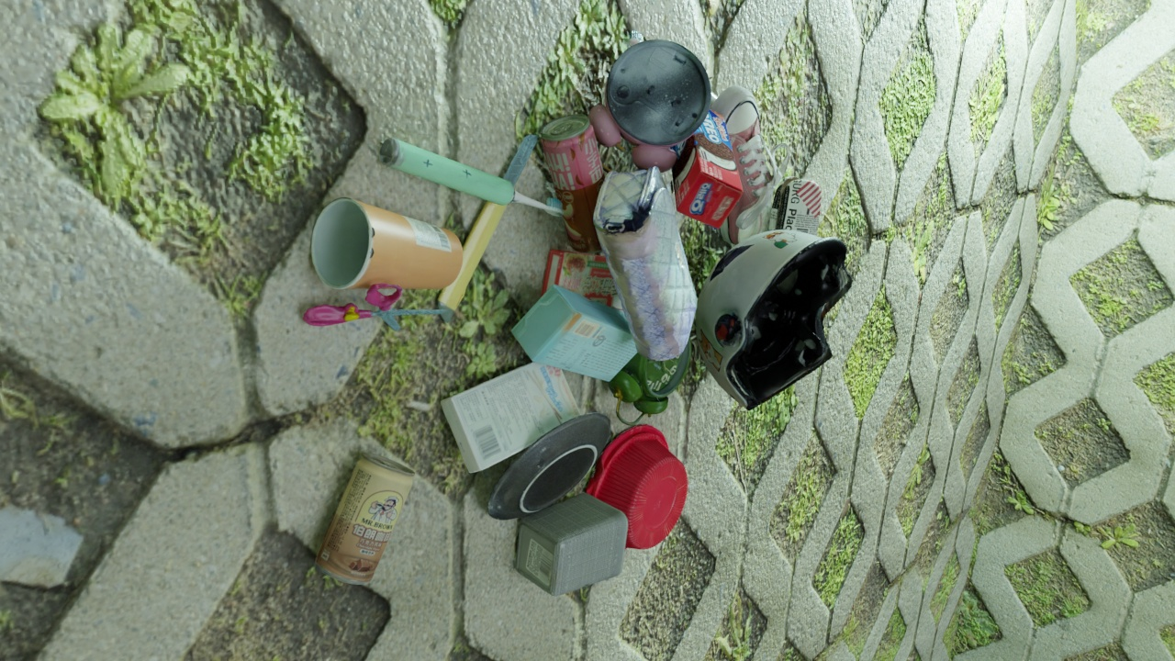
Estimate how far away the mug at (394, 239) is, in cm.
76.2
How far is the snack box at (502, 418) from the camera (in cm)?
93.6
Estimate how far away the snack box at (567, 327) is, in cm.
97.0
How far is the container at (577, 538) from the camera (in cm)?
105.7
